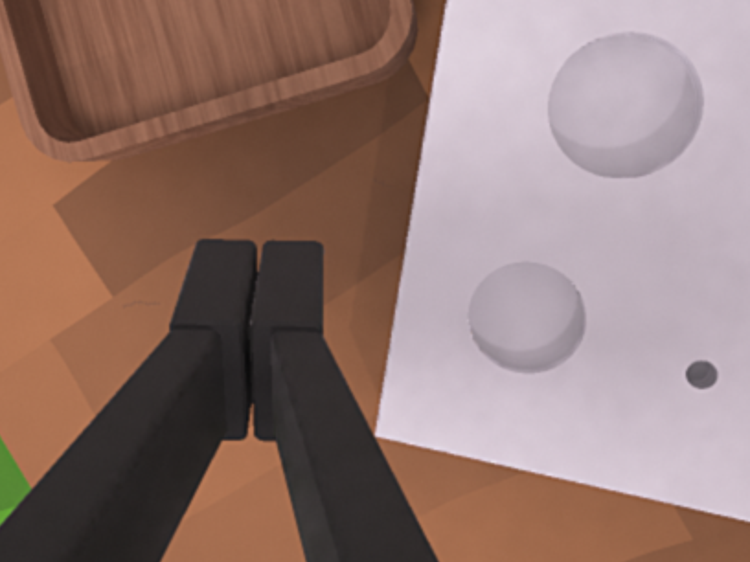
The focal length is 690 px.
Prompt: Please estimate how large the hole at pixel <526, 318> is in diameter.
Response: ~2.3 cm

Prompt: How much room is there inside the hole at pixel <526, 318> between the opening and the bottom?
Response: ~0.3 cm

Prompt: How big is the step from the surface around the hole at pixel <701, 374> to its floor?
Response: ~0.5 cm

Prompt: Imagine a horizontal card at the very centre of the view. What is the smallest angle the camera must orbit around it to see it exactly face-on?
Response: ~13 deg

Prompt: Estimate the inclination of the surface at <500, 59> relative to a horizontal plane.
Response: ~0 deg

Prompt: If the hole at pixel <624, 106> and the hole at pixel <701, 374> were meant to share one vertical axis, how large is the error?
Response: ~5.4 cm

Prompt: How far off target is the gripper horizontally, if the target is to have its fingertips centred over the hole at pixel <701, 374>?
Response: ~8.2 cm

